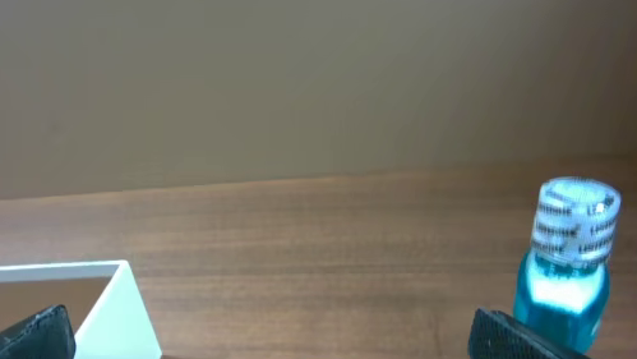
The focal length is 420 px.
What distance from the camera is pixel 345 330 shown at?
0.367 m

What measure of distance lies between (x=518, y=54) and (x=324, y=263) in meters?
0.372

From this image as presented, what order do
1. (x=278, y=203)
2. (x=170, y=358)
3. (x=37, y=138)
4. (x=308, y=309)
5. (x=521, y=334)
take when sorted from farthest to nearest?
(x=37, y=138) > (x=278, y=203) > (x=308, y=309) > (x=170, y=358) > (x=521, y=334)

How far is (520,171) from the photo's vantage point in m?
0.598

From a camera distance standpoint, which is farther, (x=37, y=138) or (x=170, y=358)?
(x=37, y=138)

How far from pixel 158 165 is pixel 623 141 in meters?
0.678

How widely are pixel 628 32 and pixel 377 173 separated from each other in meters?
0.354

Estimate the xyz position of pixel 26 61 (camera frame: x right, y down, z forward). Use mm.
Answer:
(-431, -173, 569)

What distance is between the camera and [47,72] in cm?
57.5

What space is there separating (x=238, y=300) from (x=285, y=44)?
337 mm

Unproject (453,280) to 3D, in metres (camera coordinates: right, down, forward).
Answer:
(0.129, 0.097, 0.412)

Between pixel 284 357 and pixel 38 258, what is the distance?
376mm

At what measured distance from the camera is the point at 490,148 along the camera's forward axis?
2.027ft

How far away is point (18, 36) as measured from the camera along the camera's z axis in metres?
0.551

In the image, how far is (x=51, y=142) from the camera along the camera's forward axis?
62.7 cm

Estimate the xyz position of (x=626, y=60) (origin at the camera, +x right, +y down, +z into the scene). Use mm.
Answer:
(390, -151, 557)

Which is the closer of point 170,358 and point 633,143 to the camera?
point 170,358

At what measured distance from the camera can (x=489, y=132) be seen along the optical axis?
60.6 centimetres

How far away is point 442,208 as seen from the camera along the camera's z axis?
531 mm

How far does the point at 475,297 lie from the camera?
39.1 cm

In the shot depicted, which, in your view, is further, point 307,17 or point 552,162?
point 552,162

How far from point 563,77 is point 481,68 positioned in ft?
0.349

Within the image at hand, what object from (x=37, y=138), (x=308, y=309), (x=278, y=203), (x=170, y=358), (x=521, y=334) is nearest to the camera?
(x=521, y=334)
